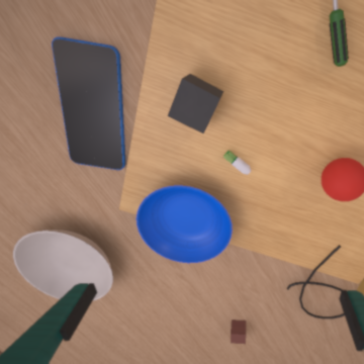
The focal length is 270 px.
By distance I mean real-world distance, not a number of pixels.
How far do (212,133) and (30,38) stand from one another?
0.236 meters

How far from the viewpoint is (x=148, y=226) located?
16.71 inches

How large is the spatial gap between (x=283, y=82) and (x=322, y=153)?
0.107 m

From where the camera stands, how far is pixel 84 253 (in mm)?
508

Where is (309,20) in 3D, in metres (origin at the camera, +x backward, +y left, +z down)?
(-0.265, -0.135, -0.173)

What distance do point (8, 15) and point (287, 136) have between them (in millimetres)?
351

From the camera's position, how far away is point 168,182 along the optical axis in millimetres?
402

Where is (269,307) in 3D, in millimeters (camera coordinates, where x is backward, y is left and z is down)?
(-491, -168, 242)

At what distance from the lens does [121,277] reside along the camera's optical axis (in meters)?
0.527

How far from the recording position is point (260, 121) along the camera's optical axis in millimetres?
328

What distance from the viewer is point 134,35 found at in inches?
12.63

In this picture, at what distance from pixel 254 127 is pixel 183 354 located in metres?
0.546

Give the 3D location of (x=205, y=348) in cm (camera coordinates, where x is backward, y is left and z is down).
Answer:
(-59.0, -5.4, 36.6)

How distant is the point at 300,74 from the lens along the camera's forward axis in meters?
0.291

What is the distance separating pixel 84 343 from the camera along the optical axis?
65.9 cm

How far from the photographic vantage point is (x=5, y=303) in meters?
0.633

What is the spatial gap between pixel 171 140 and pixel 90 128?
106 millimetres
